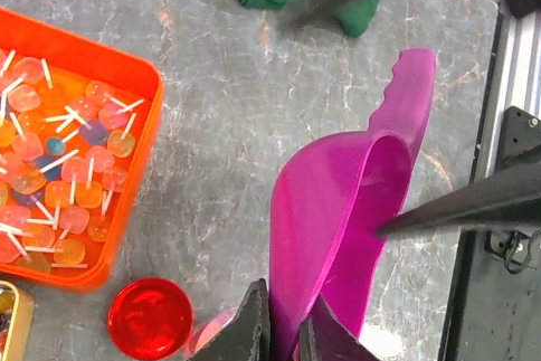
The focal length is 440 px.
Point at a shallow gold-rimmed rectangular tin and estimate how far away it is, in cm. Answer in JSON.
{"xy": [21, 317], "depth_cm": 29.7}
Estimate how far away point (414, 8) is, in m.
0.543
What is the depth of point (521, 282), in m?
0.484
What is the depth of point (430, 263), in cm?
45.7
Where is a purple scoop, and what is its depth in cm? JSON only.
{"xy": [344, 184], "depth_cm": 13.4}
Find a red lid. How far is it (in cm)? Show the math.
Position in the image: (150, 317)
Opposite edges: (112, 338), (188, 300)
Size in the image = √((188 − 112)² + (338 − 300)²) = 85 px
Real size ≈ 6.3 cm
Distance from the camera = focal length × real size / size in the image = 440 × 6.3 / 85 = 32.6 cm
